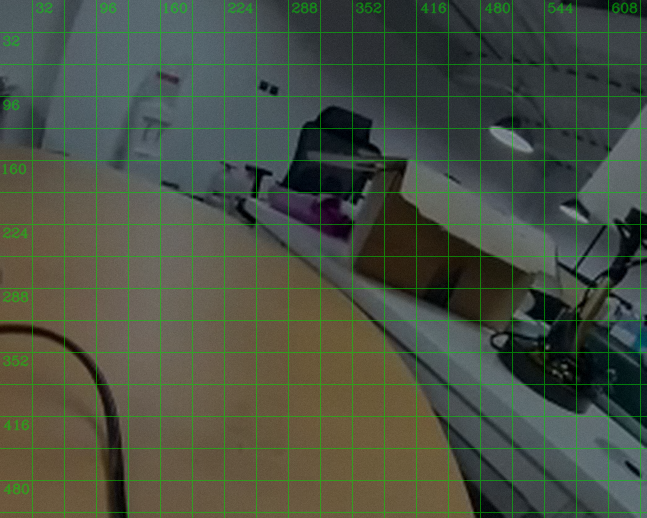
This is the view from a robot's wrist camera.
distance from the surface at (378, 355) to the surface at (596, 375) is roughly 0.260 m
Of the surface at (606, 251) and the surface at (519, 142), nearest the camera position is the surface at (519, 142).
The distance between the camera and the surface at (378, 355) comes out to 0.315 m.
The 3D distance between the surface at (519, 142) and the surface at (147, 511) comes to 4.410 m.
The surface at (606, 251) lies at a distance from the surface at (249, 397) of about 5.921 m.
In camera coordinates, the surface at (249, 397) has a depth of 0.198 m.
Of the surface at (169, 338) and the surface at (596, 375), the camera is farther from the surface at (596, 375).
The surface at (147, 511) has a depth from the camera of 0.110 m.
